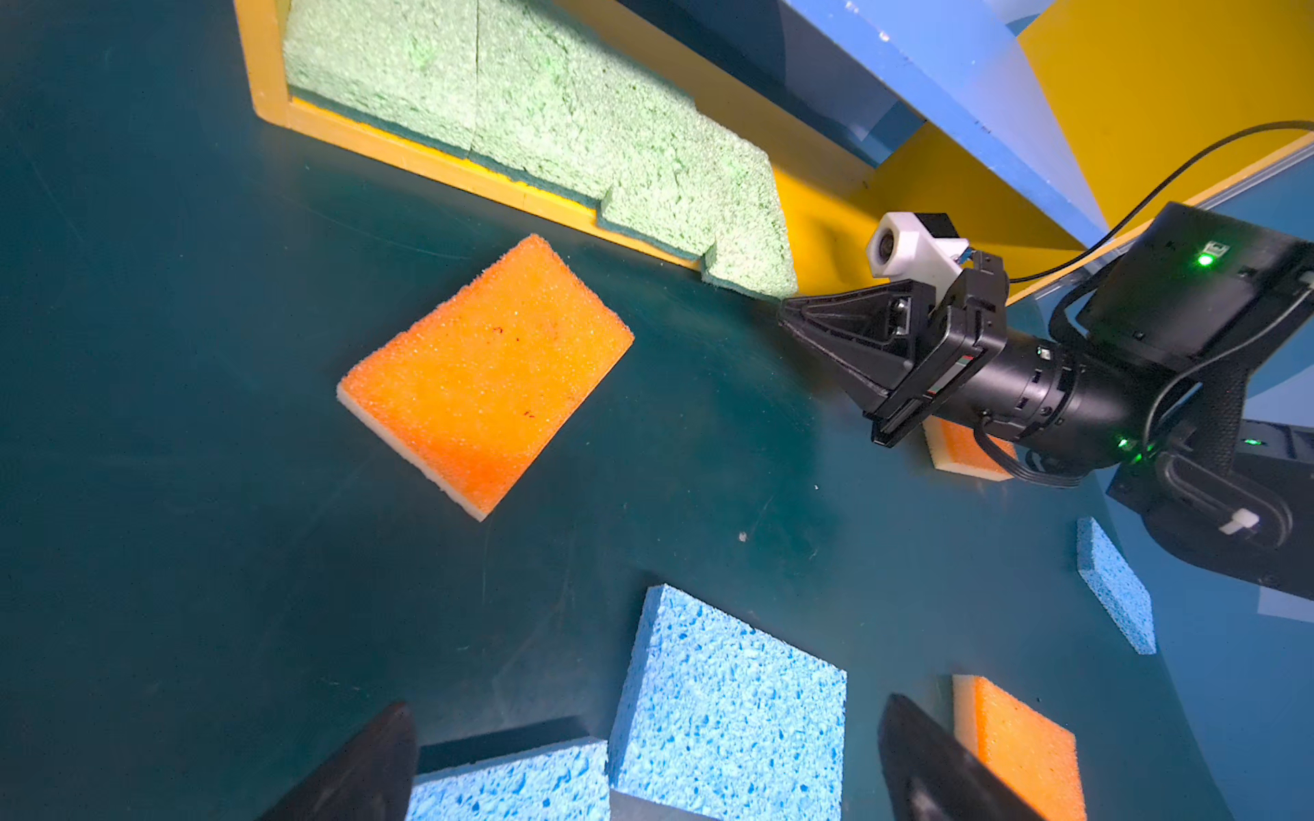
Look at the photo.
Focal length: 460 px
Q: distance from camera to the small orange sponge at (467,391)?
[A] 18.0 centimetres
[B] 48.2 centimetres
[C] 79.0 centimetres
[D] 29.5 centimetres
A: A
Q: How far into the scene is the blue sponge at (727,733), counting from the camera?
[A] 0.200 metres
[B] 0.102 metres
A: A
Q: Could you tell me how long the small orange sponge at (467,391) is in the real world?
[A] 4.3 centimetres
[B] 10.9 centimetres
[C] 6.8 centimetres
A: B
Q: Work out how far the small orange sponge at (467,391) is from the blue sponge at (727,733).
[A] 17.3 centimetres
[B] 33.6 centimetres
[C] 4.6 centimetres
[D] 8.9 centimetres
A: A
